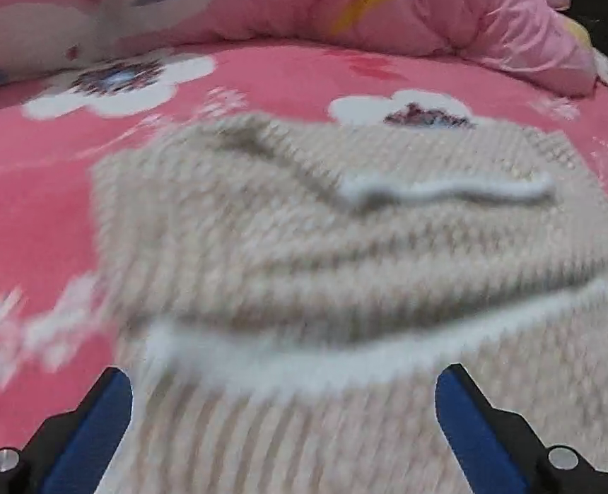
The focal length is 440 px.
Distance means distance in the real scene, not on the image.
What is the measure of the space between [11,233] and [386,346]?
27.8 cm

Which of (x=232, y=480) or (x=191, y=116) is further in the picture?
(x=191, y=116)

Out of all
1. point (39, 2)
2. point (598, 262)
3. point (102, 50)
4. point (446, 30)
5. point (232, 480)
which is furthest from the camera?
point (446, 30)

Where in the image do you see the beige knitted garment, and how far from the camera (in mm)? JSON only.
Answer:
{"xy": [353, 304], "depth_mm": 230}

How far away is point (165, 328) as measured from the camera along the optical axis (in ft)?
0.660

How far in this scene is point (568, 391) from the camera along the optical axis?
202 mm

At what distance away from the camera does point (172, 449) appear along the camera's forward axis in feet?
0.547

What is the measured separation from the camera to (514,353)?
215 millimetres

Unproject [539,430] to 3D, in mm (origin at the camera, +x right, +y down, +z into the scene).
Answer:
(121, 92, 183)

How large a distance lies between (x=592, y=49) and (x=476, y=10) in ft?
1.387

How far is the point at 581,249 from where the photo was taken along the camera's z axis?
0.277 meters

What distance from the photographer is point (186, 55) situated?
55.7cm

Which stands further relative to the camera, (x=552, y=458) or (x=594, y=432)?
(x=594, y=432)

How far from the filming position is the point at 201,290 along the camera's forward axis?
21.5cm

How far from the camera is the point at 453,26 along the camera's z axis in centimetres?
65.6

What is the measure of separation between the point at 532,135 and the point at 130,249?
0.408m

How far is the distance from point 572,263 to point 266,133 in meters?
0.246

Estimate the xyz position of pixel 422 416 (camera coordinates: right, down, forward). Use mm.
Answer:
(59, 83, 198)
